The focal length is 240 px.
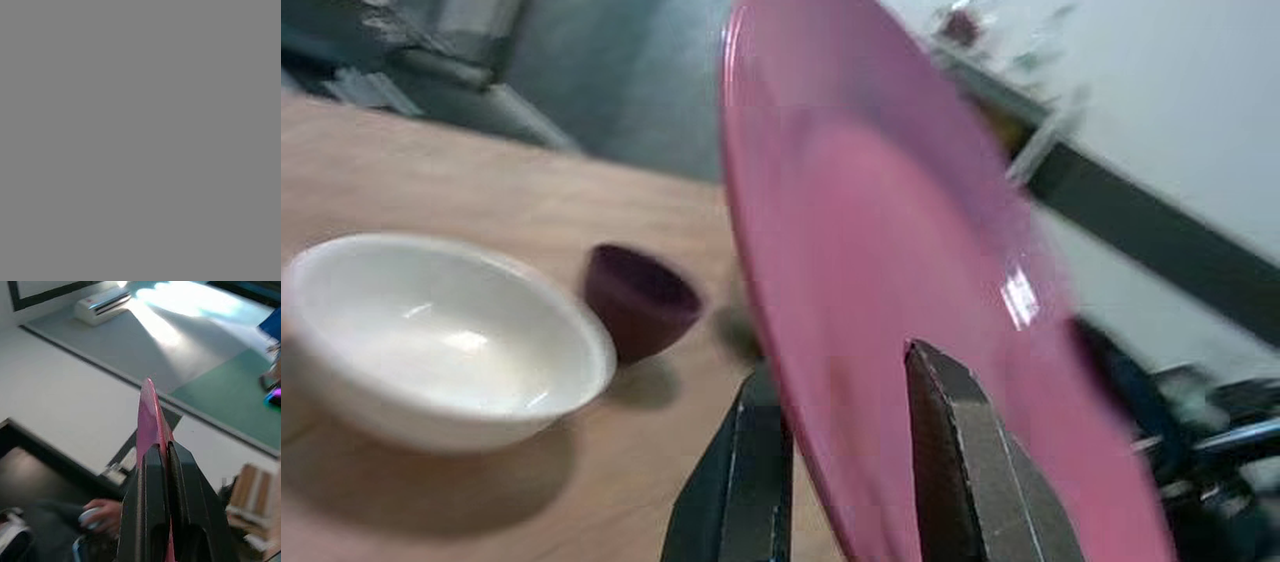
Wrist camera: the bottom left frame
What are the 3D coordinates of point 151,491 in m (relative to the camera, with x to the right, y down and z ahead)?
(0.003, 0.021, 0.071)

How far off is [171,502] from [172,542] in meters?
0.014

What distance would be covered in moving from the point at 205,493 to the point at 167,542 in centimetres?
1.8

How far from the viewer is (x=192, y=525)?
64 mm

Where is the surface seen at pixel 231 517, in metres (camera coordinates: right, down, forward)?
(0.344, 0.361, 0.899)

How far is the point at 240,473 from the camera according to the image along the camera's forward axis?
40.04 inches

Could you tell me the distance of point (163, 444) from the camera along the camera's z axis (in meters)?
0.099

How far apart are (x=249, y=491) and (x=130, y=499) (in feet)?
3.311

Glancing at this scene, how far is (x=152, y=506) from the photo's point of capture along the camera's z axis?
0.216 ft

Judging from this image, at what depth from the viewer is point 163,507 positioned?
6.6 cm

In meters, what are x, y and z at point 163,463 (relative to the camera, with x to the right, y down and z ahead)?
(0.008, 0.015, 0.087)

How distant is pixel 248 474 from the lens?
0.995m

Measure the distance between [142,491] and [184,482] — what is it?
13mm

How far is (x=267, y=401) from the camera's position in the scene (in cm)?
59.9

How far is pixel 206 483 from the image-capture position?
0.249 feet

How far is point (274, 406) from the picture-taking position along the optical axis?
0.587 m
